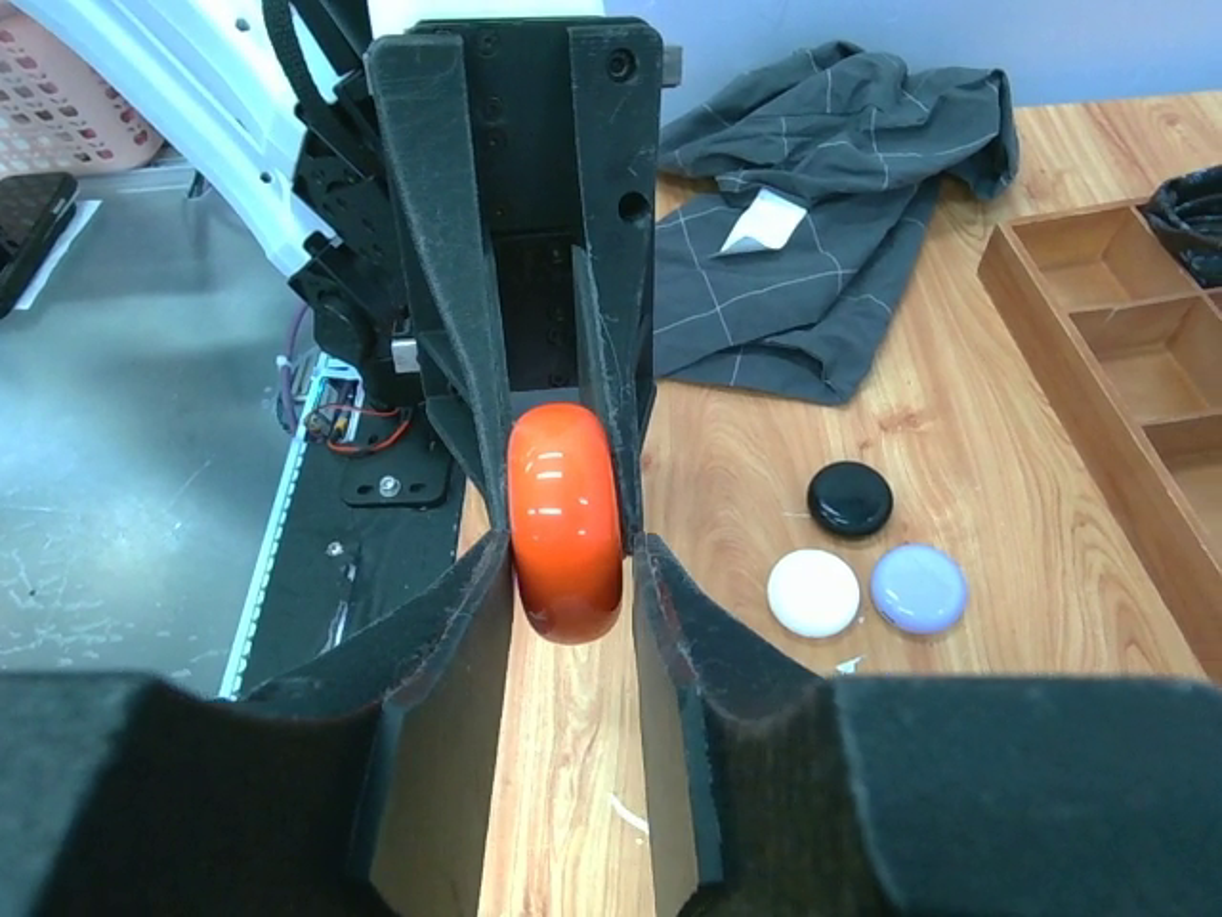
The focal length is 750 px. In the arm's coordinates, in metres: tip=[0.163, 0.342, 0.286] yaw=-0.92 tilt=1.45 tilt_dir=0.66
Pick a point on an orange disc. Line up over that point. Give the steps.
Orange disc: pixel (562, 476)
Where the gripper would land: (633, 788)
Gap right in the image ~ 0.000 m
Gap up in the image ~ 0.005 m
Image right, in the arm's axes = (cos(yaw), sin(yaw)) = (cos(-0.92), sin(-0.92)) = (0.606, -0.796)
Image up, in the arm's axes = (-sin(yaw), cos(yaw)) = (0.796, 0.606)
Move = gap right * image right + gap up * image up = 0.000 * (0.606, -0.796) + 0.005 * (0.796, 0.606) = (0.004, 0.003) m
Goal = tip + move = (0.163, 0.342) + (0.004, 0.003) = (0.167, 0.345) m
Distance to move = sqrt(0.004**2 + 0.003**2) = 0.005 m
Lined up already (within 0.02 m)? 0.005 < 0.02, so yes
